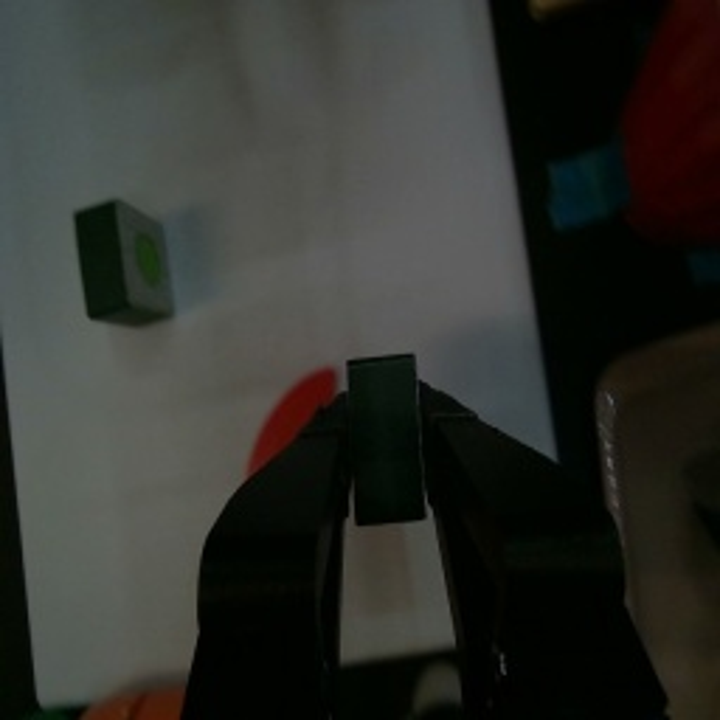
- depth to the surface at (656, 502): 18.8 cm
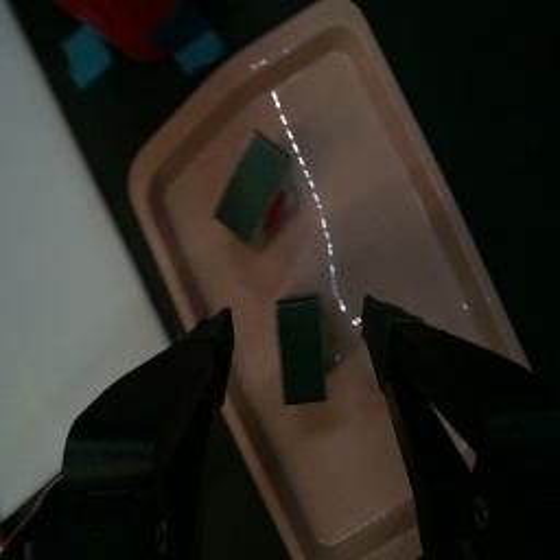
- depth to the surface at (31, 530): 16.0 cm
